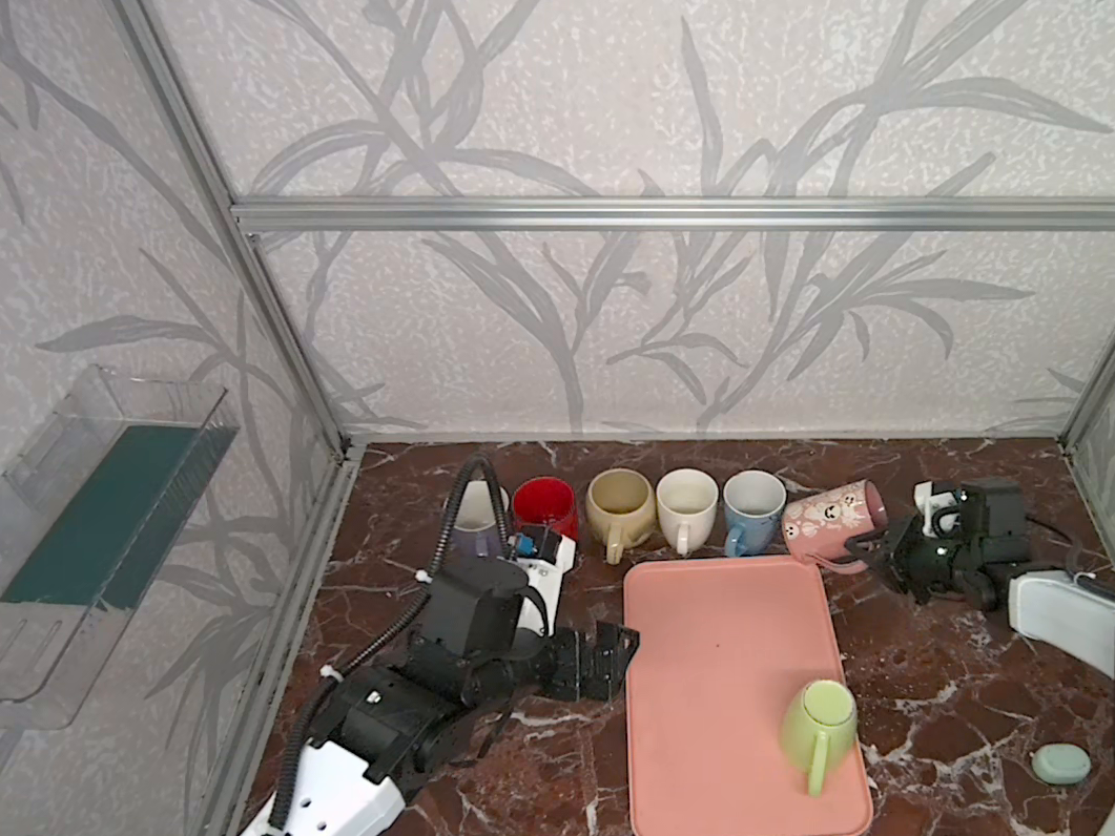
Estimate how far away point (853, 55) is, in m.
0.854
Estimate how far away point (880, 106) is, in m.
0.896
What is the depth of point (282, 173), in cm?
94.5
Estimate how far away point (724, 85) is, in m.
0.875
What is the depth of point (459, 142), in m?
0.920
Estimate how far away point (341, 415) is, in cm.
123.0
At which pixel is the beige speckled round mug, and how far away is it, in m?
(616, 502), 1.106 m
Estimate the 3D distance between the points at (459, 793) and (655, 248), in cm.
72.3
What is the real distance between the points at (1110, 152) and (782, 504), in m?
0.578
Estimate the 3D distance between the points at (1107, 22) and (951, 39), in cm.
16.3
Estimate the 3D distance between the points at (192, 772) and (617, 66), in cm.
95.0
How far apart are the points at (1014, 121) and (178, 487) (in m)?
0.975
